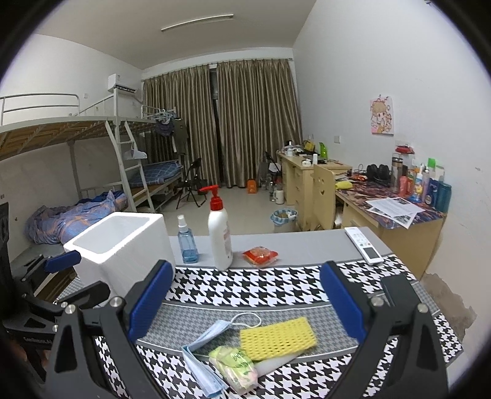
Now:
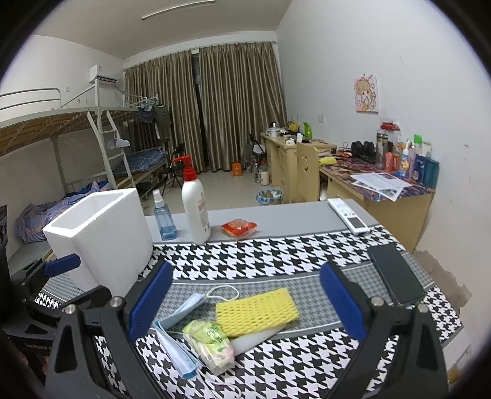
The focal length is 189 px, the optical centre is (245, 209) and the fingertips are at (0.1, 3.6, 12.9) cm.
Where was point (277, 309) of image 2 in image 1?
[298, 337]
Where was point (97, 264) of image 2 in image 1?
[123, 287]
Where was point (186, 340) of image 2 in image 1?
[211, 362]
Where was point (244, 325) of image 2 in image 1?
[267, 351]
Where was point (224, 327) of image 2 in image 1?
[248, 352]
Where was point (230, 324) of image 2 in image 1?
[254, 350]
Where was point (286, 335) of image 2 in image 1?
[304, 359]
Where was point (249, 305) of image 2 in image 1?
[271, 332]
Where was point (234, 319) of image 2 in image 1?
[258, 345]
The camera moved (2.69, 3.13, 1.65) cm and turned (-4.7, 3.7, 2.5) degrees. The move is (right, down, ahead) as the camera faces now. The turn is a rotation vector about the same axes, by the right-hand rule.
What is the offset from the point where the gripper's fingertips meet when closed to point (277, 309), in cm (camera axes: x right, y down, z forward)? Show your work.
Same point in image 1: (298, 337)
Lens distortion: too large to triangulate
Depth ≈ 22.2 cm
Right of the camera ≈ 4.3 cm
Down from the camera ≈ 13.3 cm
From the fingertips = (right, down, depth) − fingertips = (4.3, 13.3, 22.2) − (0.1, 3.6, 12.9) = (4.2, 9.7, 9.3) cm
Between the fingers? no
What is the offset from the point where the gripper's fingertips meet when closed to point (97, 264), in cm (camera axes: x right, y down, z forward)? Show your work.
Same point in image 1: (123, 287)
Lens distortion: too large to triangulate
Depth ≈ 21.7 cm
Right of the camera ≈ -23.1 cm
Down from the camera ≈ 8.7 cm
From the fingertips = (right, down, depth) − fingertips = (-23.1, 8.7, 21.7) − (0.1, 3.6, 12.9) = (-23.2, 5.1, 8.8) cm
Between the fingers? no
